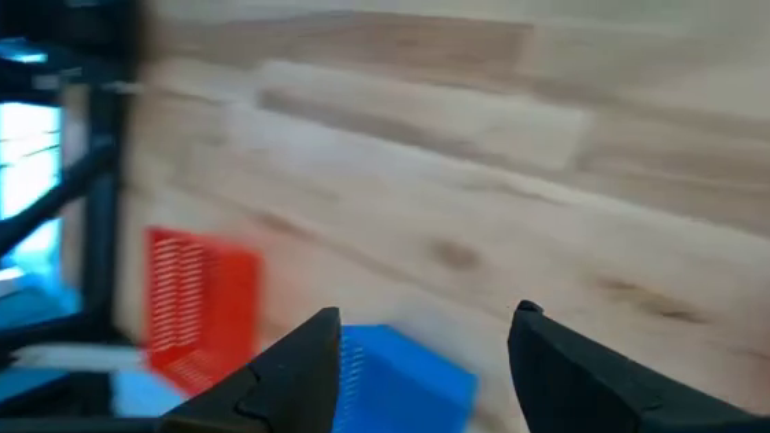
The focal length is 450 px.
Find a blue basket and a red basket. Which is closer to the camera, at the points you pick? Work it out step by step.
Blue basket: at (406, 393), depth ≈ 34.2 cm
Red basket: at (202, 296), depth ≈ 45.8 cm
Comparison: 34.2 < 45.8
Answer: blue basket
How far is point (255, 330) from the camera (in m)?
0.441
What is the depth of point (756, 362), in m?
0.224
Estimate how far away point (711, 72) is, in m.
0.223
